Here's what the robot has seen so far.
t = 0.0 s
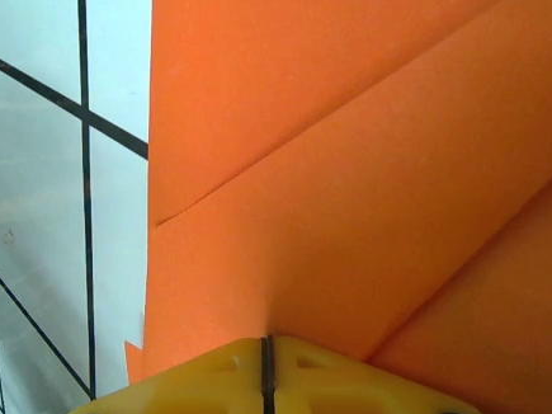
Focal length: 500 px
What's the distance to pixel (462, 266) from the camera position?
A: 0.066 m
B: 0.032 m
A: 0.066 m
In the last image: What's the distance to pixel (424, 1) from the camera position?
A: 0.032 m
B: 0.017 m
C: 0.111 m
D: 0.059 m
D: 0.059 m
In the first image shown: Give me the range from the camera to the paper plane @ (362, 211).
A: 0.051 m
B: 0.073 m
B: 0.073 m
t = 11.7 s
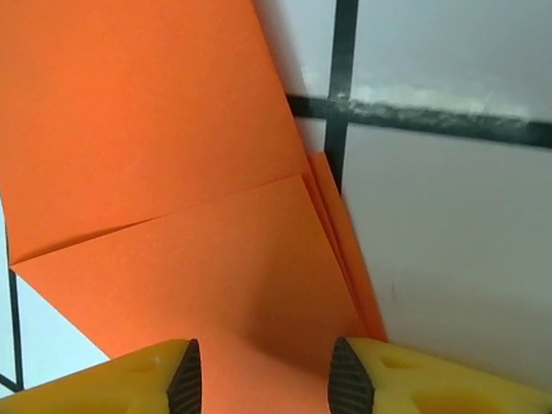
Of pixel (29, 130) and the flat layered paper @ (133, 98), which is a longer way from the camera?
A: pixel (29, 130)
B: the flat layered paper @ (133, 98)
A: pixel (29, 130)
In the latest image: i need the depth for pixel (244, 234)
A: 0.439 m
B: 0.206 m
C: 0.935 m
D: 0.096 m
D: 0.096 m
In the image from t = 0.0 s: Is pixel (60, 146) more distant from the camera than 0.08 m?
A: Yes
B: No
A: Yes
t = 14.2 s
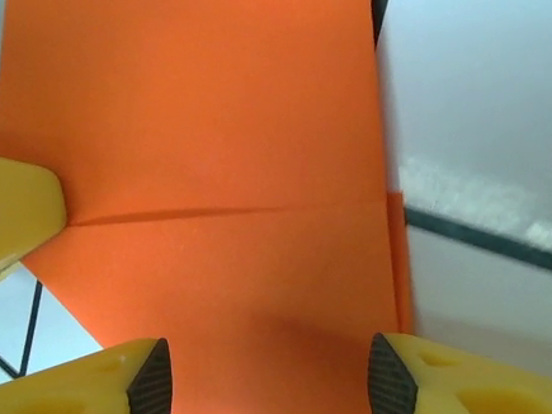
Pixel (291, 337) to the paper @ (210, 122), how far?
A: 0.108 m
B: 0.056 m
B: 0.056 m
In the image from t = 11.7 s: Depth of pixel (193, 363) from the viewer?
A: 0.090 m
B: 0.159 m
A: 0.090 m
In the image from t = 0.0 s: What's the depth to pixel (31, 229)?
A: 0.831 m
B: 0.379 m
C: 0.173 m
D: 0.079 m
C: 0.173 m
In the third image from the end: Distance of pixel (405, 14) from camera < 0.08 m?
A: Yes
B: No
A: Yes
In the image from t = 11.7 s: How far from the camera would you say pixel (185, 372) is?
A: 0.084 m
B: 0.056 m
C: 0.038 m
A: 0.084 m
